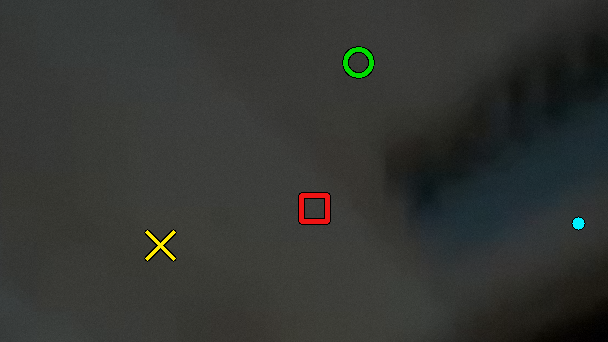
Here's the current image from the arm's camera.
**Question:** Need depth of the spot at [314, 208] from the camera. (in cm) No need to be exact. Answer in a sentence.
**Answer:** The spot at [314, 208] is at a depth of 16cm.

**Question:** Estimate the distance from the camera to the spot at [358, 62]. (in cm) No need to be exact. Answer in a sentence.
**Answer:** From the viewpoint of this photo, the spot at [358, 62] is 14cm away.

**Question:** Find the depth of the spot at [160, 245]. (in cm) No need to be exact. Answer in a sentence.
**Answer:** Looking through the camera, the spot at [160, 245] is about 17cm away.

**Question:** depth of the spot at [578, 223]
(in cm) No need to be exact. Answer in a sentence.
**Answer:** The range from the camera to the spot at [578, 223] is 16cm.

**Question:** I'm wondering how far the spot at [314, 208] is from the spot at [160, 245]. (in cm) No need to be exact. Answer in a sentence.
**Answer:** In the real scene, the spot at [160, 245] and the spot at [314, 208] are separated by 4cm, point to point.

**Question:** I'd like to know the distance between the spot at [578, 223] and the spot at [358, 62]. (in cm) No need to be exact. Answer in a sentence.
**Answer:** As the crow flies, the spot at [578, 223] to the spot at [358, 62] is 6cm.

